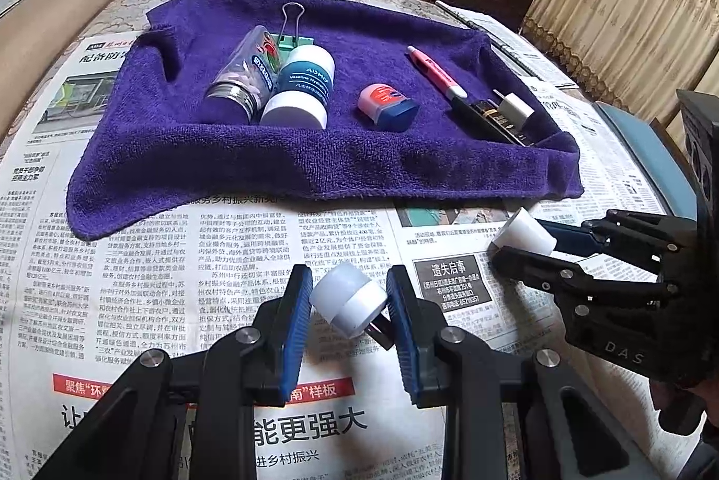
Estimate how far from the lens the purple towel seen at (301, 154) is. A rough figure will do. 14 centimetres
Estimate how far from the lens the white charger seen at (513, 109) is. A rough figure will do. 25 centimetres
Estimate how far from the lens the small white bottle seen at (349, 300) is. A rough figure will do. 10 centimetres
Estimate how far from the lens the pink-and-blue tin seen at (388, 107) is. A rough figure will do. 20 centimetres
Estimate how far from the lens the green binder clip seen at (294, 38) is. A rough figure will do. 23 centimetres
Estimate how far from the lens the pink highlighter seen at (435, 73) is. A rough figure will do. 27 centimetres
